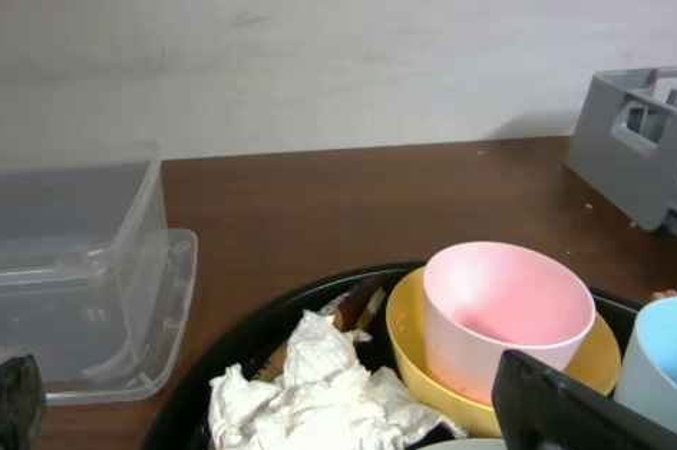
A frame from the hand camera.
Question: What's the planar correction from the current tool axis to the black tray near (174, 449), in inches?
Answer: left: 2.1 in, down: 6.2 in

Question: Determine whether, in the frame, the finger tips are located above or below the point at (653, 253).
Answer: below

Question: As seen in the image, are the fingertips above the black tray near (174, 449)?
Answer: yes

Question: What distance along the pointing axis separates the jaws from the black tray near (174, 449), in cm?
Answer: 10.1 cm

